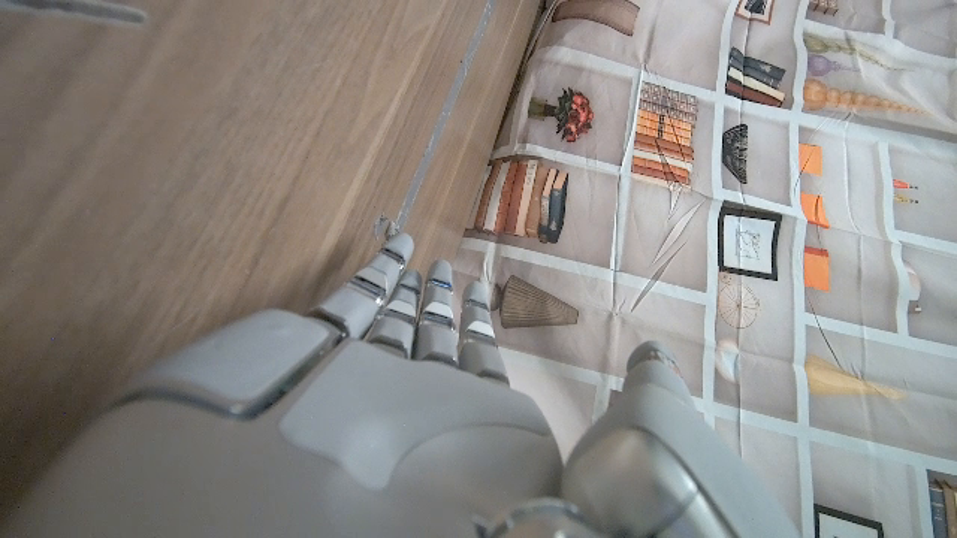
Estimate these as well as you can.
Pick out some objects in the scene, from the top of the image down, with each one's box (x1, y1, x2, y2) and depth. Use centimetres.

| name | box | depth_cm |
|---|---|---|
| bookshelf print fabric curtain | [455, 0, 957, 537] | 56.4 |
| thin grey strip | [396, 0, 495, 232] | 28.3 |

